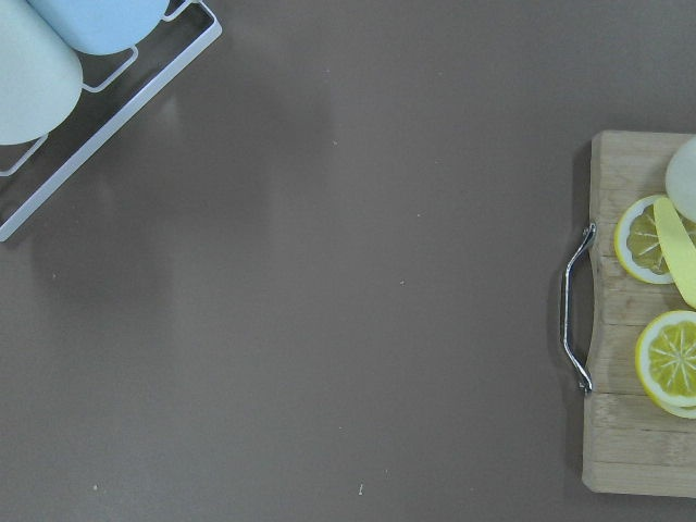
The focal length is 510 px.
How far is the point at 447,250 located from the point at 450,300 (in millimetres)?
35

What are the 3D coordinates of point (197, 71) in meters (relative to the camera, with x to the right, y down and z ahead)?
(-0.109, -0.139, 0.363)

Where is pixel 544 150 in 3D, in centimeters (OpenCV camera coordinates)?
(13.5, -7.8, 35.0)

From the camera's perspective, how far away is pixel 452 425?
344mm

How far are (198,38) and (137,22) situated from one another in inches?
3.53

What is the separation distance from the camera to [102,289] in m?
0.359

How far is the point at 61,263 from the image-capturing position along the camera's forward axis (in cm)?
36.1

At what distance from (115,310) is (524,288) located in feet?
0.937

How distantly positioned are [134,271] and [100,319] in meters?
0.041

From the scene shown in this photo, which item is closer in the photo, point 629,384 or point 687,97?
point 629,384

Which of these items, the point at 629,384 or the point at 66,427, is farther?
the point at 66,427

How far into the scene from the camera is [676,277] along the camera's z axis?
1.041 feet

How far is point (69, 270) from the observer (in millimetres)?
361

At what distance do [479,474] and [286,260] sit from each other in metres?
0.196

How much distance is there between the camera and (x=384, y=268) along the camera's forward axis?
35.1 centimetres

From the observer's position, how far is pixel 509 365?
0.344 metres

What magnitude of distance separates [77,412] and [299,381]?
159 millimetres

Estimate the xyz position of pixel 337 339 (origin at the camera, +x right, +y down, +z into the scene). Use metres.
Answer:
(-0.008, 0.052, 0.350)

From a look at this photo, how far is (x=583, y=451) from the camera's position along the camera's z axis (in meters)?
0.336

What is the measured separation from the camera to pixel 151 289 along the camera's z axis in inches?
14.07

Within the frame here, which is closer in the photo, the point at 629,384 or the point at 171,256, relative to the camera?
the point at 629,384
